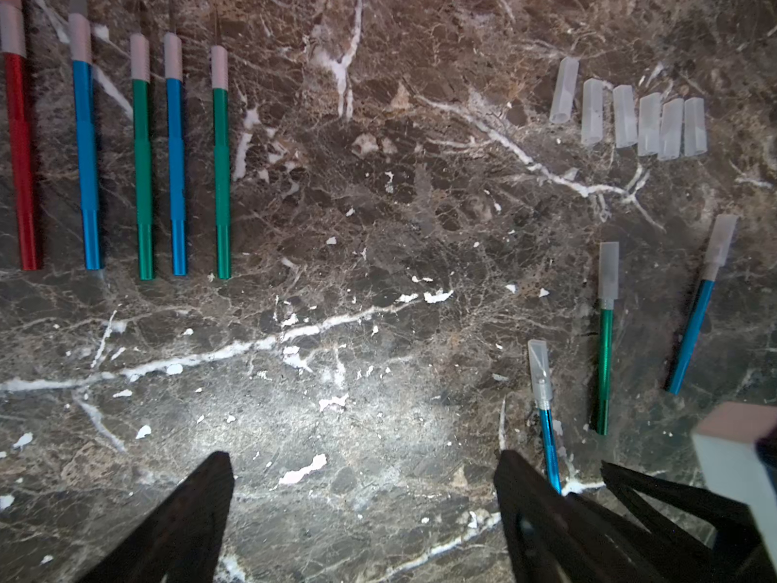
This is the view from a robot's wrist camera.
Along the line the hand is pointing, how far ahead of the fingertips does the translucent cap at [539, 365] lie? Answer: Around 0.121 m forward.
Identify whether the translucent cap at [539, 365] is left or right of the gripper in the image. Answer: Right!
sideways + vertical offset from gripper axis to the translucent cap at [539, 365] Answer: Move 0.128 m right and 0.067 m down.
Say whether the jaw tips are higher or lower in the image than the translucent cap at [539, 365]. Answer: The jaw tips are lower in the image.
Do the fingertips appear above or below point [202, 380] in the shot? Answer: In the shot, the fingertips are below point [202, 380].
